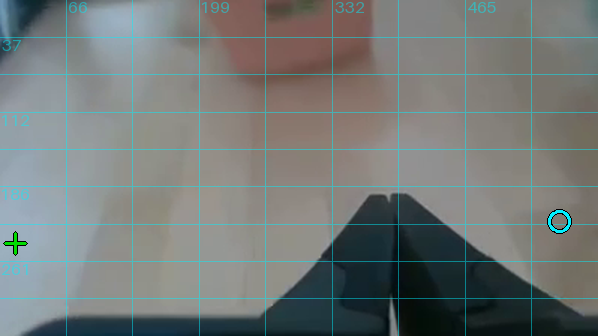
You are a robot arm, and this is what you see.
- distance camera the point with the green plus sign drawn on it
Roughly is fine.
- 32 centimeters
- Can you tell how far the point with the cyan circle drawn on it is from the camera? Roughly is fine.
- 25 centimeters
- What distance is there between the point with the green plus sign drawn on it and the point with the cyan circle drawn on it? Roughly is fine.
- 32 centimeters
